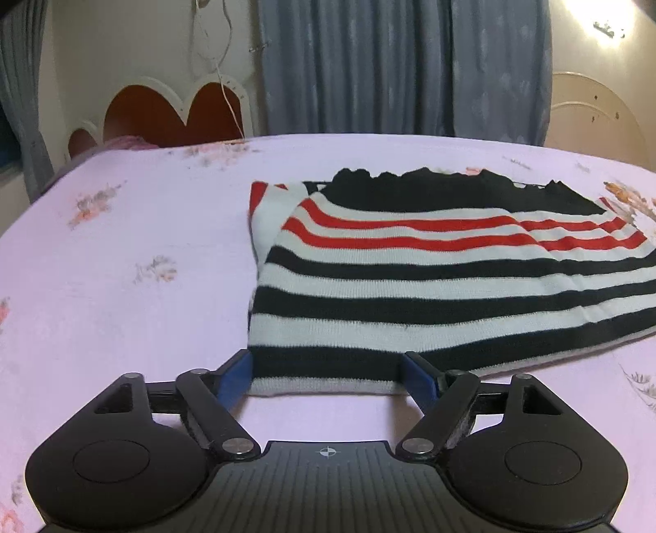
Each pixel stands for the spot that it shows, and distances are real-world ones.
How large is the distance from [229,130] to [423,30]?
1131 mm

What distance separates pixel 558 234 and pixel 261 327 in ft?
0.901

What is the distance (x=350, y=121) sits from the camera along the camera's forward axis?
139.5cm

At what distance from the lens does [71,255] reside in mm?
247

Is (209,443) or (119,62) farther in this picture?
(119,62)

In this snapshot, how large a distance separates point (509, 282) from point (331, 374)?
5.40 inches

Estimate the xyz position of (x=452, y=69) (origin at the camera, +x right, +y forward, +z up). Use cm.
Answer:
(61.1, 115.1, 107.1)

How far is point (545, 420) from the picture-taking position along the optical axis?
6.0cm

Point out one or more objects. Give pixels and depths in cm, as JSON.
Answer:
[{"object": "pink bedsheet", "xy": [123, 287], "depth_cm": 20.3}, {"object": "heart-shaped red headboard", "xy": [164, 115], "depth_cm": 133.1}]

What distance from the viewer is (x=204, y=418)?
0.072 m

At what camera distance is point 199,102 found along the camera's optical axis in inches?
51.87

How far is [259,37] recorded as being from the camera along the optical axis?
3.746ft

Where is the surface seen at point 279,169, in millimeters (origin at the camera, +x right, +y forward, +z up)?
(-66, 382, 153)

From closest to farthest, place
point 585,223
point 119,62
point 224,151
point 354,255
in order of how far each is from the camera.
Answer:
point 354,255
point 585,223
point 224,151
point 119,62

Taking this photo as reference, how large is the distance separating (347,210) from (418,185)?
4.15 inches

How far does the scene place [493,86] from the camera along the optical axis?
1.165 meters

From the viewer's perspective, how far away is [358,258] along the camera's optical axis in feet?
0.690

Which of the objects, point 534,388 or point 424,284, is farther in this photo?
point 424,284
